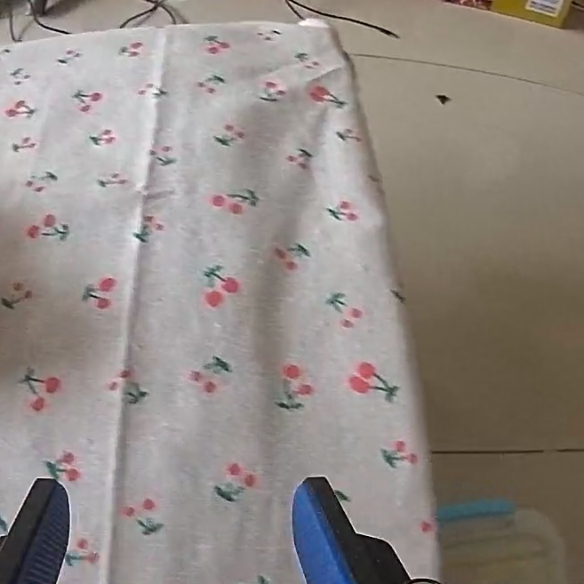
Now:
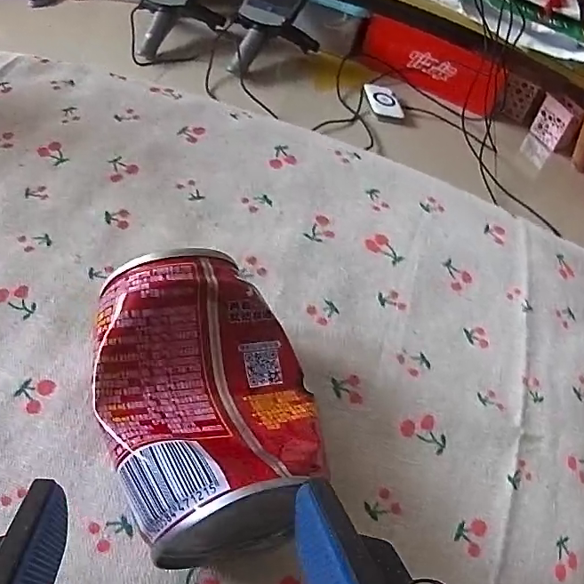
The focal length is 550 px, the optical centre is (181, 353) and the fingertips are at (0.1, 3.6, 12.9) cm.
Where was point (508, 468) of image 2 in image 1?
[132, 228]
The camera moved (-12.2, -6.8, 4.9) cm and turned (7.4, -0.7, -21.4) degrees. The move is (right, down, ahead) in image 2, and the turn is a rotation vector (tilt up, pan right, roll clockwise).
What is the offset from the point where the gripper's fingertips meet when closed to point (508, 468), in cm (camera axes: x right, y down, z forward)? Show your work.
Same point in image 1: (132, 228)
Lens distortion: too large to triangulate
Depth ~ 17.3 cm
Right of the camera ~ 12.0 cm
Down from the camera ~ 4.2 cm
From the fingertips = (right, down, depth) - fingertips = (12.0, 4.2, 17.3) - (0.1, 3.6, 12.9) = (11.9, 0.6, 4.4) cm
If I closed now, would that point be between the fingertips? no
